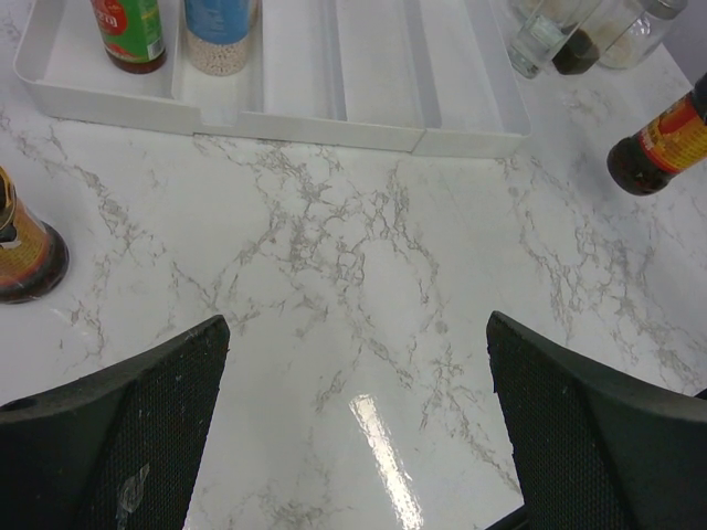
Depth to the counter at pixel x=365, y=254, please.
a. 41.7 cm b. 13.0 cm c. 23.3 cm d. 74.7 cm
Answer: a.
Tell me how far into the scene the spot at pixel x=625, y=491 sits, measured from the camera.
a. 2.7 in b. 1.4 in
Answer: a.
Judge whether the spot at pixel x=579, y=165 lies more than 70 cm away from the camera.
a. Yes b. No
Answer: b.
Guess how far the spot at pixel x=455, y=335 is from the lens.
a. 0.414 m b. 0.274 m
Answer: a.
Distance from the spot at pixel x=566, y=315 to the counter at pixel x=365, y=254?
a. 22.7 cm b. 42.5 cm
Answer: a.
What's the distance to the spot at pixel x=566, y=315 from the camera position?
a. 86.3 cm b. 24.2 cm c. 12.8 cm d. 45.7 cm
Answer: d.
